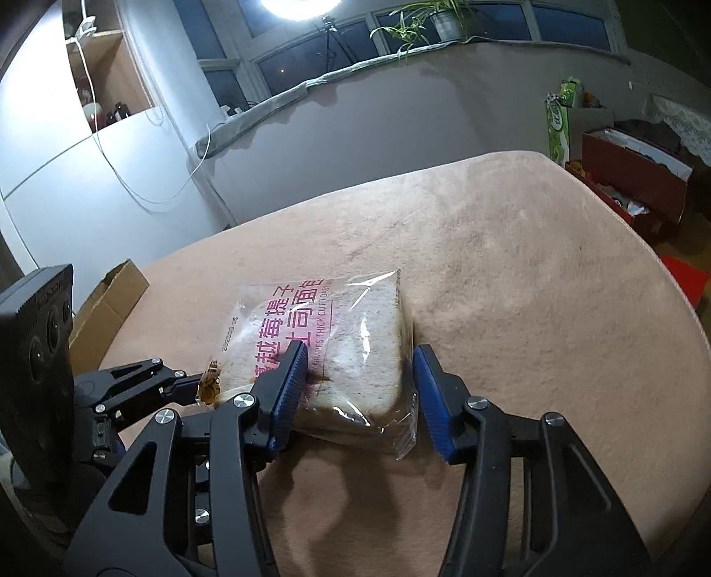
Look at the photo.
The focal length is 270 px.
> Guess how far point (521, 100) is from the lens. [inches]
21.2 inches
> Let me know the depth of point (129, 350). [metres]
0.264 metres
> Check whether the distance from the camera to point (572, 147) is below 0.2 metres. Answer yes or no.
No
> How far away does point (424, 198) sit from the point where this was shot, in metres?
0.272 metres
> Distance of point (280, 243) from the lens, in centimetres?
30.9 centimetres
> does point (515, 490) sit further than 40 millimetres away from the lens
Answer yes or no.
Yes
